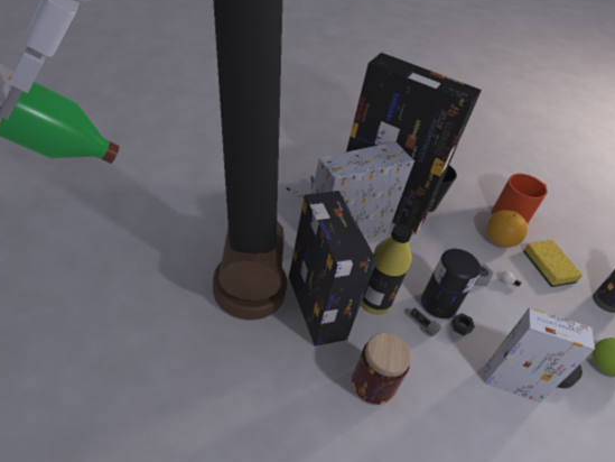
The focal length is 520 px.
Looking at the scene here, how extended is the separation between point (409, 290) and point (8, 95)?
28.85 inches

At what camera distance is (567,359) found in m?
0.786

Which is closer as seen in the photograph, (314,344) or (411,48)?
(314,344)

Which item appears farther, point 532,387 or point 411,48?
point 411,48

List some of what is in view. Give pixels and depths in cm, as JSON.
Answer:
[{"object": "box", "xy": [366, 183], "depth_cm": 93.3}, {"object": "mug", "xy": [520, 201], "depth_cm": 110.2}, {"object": "nut", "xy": [460, 327], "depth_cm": 93.0}]

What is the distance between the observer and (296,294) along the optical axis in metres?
0.934

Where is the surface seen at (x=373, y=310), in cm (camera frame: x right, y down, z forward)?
(11.4, 13.9, 93.1)

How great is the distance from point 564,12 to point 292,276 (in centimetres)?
180.0

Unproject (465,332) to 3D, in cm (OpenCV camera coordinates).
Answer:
(27.0, 17.4, 93.1)

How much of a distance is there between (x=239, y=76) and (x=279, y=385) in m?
0.479

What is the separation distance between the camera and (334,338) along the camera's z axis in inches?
34.43

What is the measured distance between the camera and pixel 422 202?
1040mm

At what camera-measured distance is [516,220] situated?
3.502ft

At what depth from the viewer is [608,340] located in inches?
36.12

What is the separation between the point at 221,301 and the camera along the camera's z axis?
0.878 metres

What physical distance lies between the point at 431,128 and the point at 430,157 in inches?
2.34

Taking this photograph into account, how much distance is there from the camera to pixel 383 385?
0.773 metres
